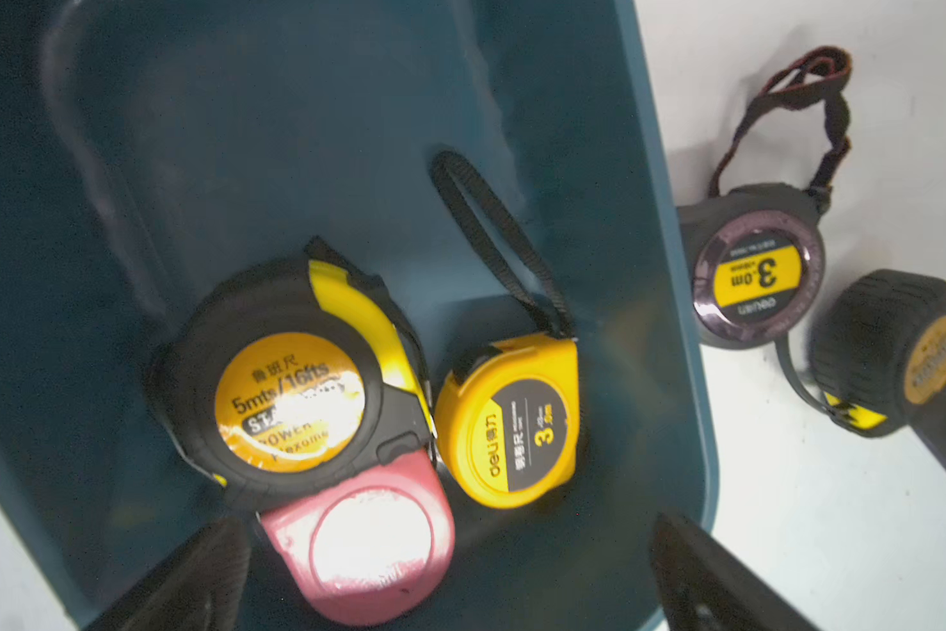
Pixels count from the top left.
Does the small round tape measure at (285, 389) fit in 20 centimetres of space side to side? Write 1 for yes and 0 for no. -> 1
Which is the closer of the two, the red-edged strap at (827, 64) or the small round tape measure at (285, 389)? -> The small round tape measure.
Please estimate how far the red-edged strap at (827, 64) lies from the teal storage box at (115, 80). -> 28.7 centimetres.
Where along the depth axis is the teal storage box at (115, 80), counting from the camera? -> 14.0 centimetres.
